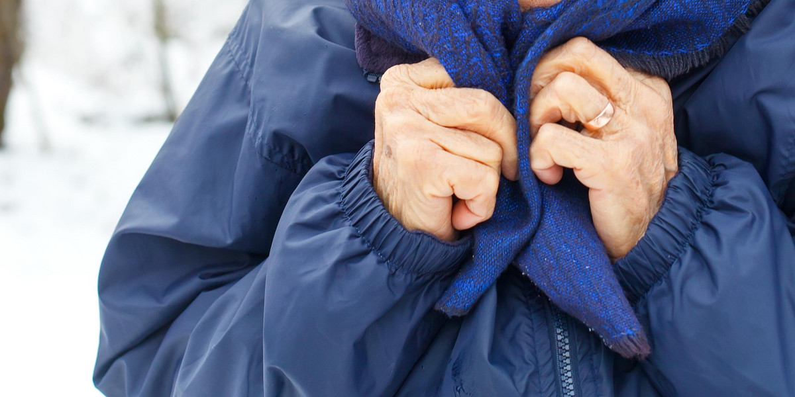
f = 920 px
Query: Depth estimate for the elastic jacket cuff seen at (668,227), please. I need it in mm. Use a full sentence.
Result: The distance from the camera to the elastic jacket cuff seen at (668,227) is 494 mm.
